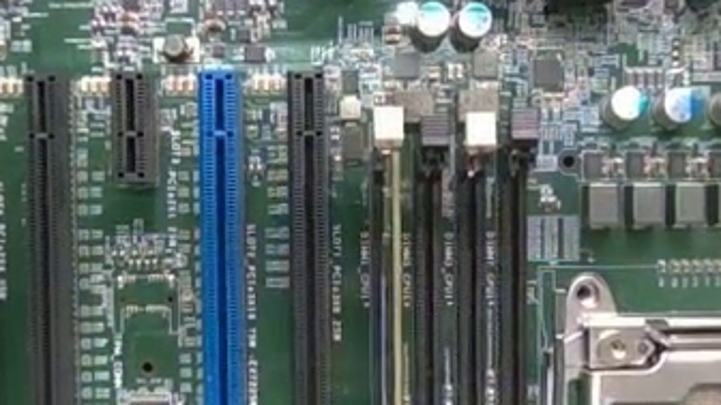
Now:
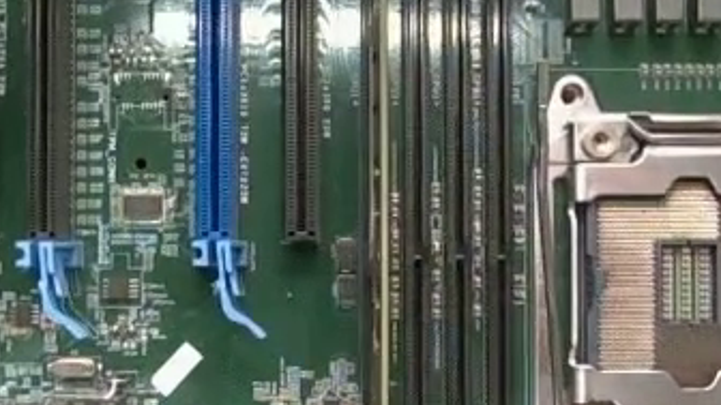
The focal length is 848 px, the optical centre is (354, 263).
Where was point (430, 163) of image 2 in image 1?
[442, 367]
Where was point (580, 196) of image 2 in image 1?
[595, 404]
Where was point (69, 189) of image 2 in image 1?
[75, 396]
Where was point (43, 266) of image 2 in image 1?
out of view
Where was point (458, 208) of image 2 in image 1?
out of view
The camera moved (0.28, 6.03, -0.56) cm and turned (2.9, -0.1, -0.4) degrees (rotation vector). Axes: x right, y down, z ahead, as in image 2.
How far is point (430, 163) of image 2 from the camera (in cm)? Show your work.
Same point in image 1: (442, 367)
Lens distortion: small
Without the rotation = (442, 367) rotated by (-2.9, 0.1, 0.4) degrees = (443, 412)
Shift in y = 412 - 163 = 249 px
Pixels from centre = 412 - 263 = 149 px
Depth = (focal length · move down - pixels from centre · move ahead) / shift = (848 · 6.03 - 149 · (-0.56)) / 249 = (5113.44 - (-83.44)) / 249 = 5196.88 / 249 = 20.9 cm
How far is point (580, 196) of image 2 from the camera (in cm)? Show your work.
Same point in image 1: (595, 404)
Lens distortion: small
Without the rotation = (595, 404) rotated by (-2.9, 0.1, 0.4) degrees = (598, 450)
Shift in y = 450 - 196 = 254 px
Pixels from centre = 450 - 263 = 187 px
Depth = (focal length · move down - pixels from centre · move ahead) / shift = (848 · 6.03 - 187 · (-0.56)) / 254 = (5113.44 - (-104.72)) / 254 = 5218.16 / 254 = 20.5 cm
